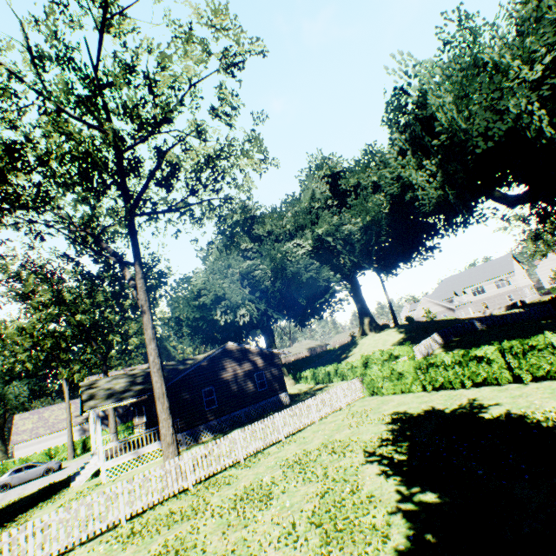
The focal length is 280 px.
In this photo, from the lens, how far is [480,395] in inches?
494

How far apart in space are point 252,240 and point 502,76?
28.4 m

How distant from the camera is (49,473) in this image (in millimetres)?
26438

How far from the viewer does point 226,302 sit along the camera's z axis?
3044cm

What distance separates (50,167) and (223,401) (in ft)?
63.9

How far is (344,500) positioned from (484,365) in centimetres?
1036

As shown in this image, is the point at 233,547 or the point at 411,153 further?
the point at 411,153

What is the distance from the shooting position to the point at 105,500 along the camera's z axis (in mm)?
13586

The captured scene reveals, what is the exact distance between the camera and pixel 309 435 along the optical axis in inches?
561

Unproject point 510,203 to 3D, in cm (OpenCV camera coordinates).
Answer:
(1951, -624, 2334)

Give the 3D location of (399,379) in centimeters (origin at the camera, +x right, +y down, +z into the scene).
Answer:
(741, 619, 1700)

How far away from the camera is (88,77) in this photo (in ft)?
38.1

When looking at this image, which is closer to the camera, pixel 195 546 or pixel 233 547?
pixel 233 547

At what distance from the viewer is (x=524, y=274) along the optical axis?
6519 centimetres

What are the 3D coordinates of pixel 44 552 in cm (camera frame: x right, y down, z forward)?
(-745, 879, 888)

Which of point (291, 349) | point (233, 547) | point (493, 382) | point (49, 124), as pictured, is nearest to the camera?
point (233, 547)

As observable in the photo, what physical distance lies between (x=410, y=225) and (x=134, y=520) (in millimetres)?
37826

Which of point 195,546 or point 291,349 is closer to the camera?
point 195,546

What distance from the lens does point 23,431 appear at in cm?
4397

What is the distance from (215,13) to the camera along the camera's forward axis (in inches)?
532

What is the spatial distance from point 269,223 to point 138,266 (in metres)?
22.4

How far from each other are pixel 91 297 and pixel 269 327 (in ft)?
82.2

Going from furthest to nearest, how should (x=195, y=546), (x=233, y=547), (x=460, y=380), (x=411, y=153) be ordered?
(x=411, y=153)
(x=460, y=380)
(x=195, y=546)
(x=233, y=547)
